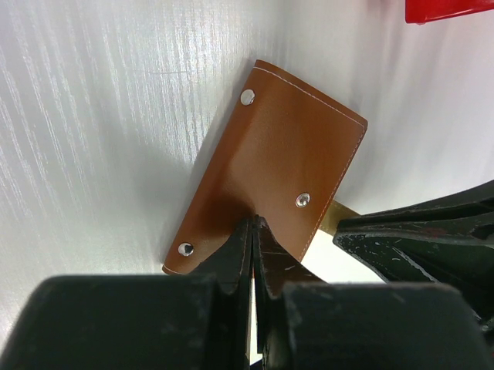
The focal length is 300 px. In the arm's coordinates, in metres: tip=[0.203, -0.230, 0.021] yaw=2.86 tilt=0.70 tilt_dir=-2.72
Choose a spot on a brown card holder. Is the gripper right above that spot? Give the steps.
Brown card holder: at (289, 144)
Going straight down, the gripper lands at: (241, 214)
Error right in the picture: about 0.018 m
Error up in the picture: about 0.039 m
Picture right, in the arm's axes = (cos(yaw), sin(yaw)) = (cos(2.86), sin(2.86)) = (-0.961, 0.278)
Picture up, in the arm's axes = (-sin(yaw), cos(yaw)) = (-0.278, -0.961)
Move = error right * picture right + error up * picture up = 0.018 * (-0.961, 0.278) + 0.039 * (-0.278, -0.961) = (-0.028, -0.032) m
New position = tip + move = (0.203, -0.230) + (-0.028, -0.032) = (0.175, -0.262) m
Length of the move = sqrt((-0.028)^2 + (-0.032)^2) = 0.043 m
Lined up (within 0.02 m)? 0.043 >= 0.02, so no
